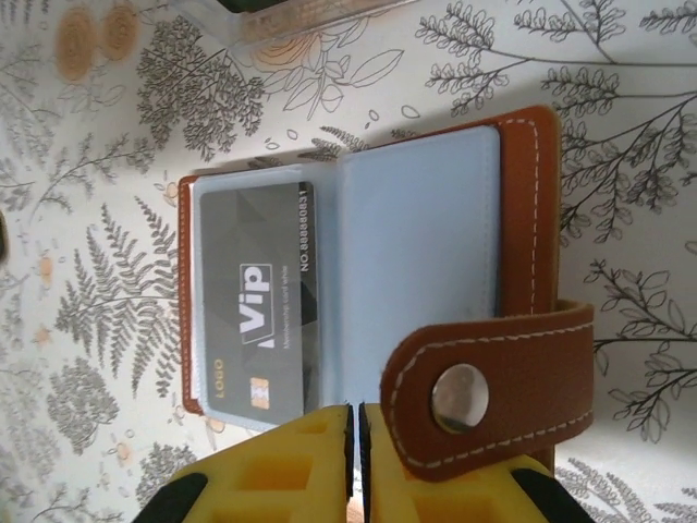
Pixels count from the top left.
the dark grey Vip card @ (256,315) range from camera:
16 centimeters
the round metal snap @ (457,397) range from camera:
6 centimeters
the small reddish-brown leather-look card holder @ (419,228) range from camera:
11 centimeters
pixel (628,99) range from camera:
11 centimeters
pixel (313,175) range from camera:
14 centimeters
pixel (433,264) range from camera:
11 centimeters
